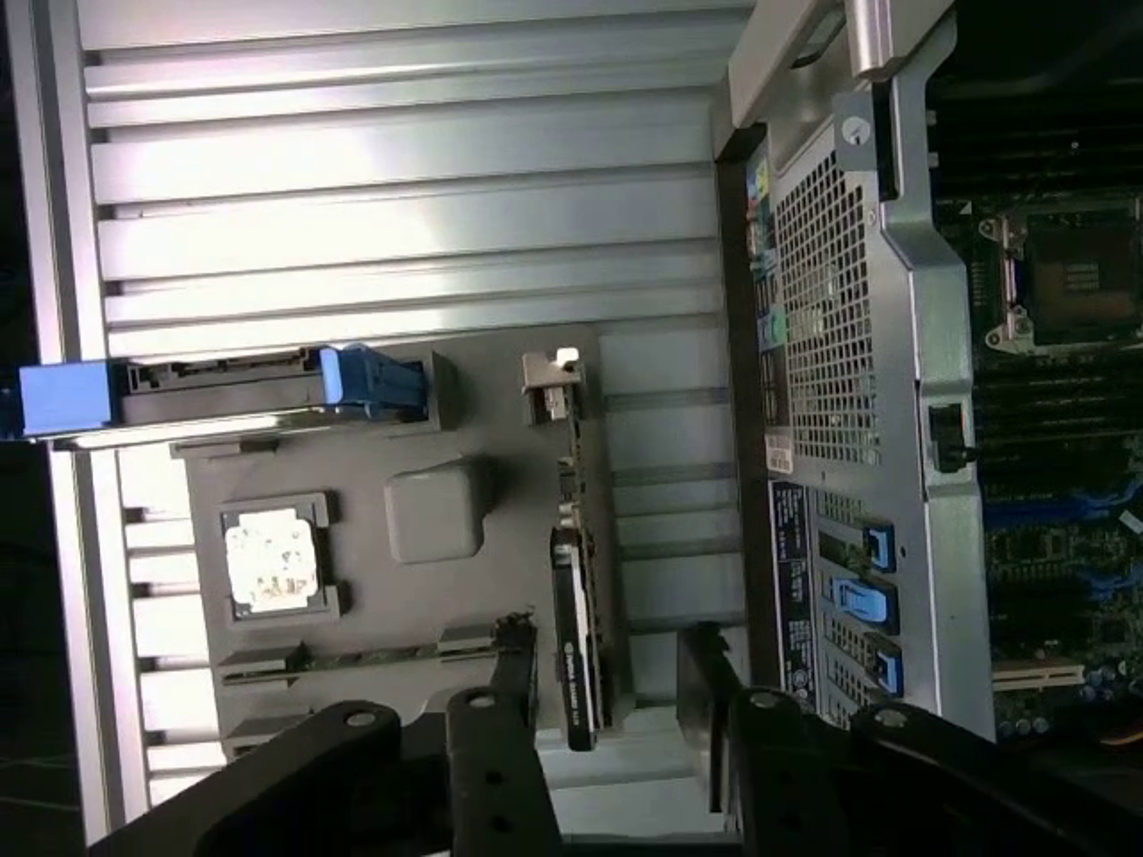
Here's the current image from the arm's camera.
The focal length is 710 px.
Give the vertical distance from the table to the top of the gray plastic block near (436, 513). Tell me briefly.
It reaches 14.6 cm.
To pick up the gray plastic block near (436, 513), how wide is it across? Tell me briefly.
3.2 cm wide.
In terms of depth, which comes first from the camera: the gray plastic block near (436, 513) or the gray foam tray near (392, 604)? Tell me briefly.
The gray plastic block is in front.
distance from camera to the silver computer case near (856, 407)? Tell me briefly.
It's 24.4 cm away.
